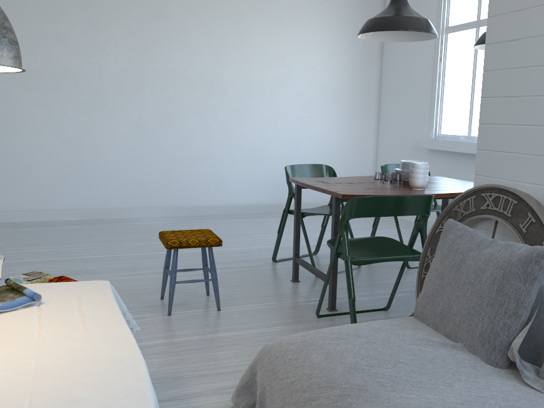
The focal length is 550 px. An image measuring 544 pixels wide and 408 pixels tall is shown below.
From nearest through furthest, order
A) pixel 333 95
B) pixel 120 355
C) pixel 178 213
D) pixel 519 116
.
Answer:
pixel 120 355, pixel 519 116, pixel 178 213, pixel 333 95

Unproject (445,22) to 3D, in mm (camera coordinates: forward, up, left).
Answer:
(7198, 2380, -2270)

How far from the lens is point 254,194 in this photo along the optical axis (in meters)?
8.35

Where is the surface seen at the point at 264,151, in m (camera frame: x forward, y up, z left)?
(8.30, 0.79, 0.11)

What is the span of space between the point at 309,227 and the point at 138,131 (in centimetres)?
270

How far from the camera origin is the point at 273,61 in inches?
320

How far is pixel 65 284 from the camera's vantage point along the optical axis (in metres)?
2.45

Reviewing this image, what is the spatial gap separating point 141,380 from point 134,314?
103 inches

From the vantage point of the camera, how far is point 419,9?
768cm

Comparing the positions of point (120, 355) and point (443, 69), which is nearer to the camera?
point (120, 355)

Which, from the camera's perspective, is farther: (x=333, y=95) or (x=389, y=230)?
(x=333, y=95)

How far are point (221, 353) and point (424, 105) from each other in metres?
5.36

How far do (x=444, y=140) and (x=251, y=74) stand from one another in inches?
115

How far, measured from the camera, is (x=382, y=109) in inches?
343

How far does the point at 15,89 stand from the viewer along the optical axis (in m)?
7.09

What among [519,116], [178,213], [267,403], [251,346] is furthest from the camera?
[178,213]

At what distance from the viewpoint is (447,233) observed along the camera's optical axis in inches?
103

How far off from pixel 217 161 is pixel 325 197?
1.84 m

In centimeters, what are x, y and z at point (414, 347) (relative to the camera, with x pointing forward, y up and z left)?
(226, -59, -58)

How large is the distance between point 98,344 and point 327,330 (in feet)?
3.48

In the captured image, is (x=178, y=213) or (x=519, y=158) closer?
(x=519, y=158)

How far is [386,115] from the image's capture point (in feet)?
28.2

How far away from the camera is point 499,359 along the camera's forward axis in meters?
2.14
